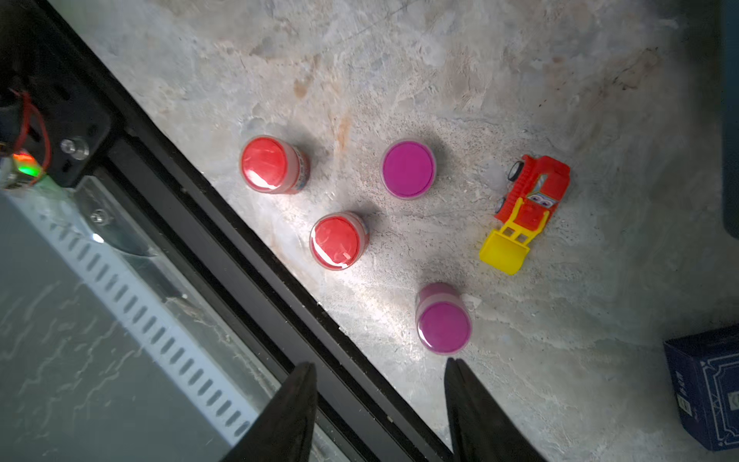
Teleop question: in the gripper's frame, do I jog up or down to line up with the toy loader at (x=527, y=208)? Up.
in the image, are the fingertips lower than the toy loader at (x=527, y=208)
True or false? True.
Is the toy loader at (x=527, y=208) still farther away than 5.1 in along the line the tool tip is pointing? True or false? False.
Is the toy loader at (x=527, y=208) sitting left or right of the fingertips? right
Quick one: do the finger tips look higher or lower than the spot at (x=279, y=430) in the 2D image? Higher.
